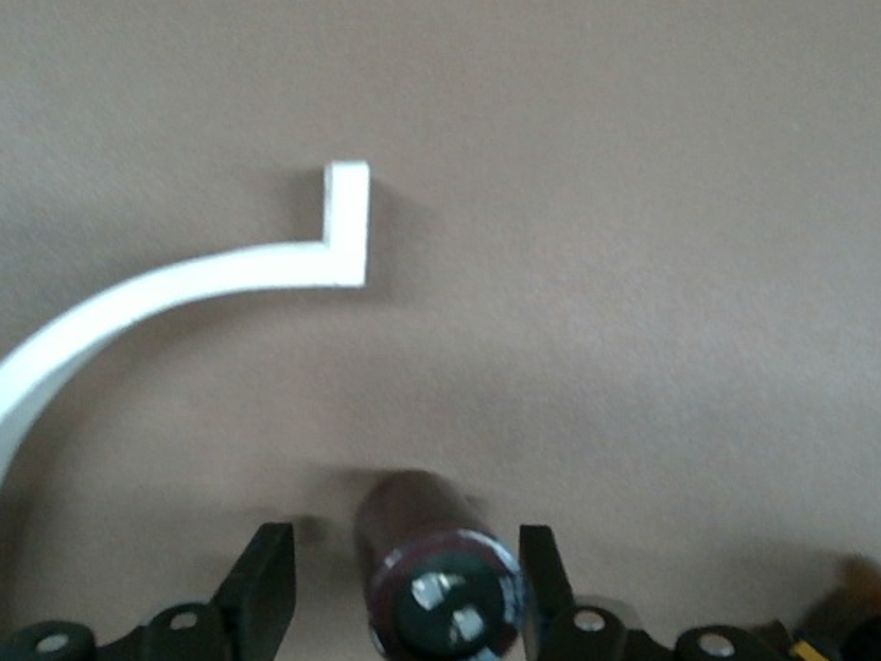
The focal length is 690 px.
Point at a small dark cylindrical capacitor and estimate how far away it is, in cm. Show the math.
Pixel: (444, 582)
Opposite edges: (365, 588), (517, 561)
Span in the image = sqrt((517 - 365)**2 + (588 - 561)**2) = 154 px
Actual span ~ 2.8 cm
Depth = focal length * actual span / span in the image = 690 * 2.8 / 154 = 12.5 cm
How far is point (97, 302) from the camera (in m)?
0.126
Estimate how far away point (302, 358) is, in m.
0.159
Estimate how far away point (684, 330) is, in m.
0.179
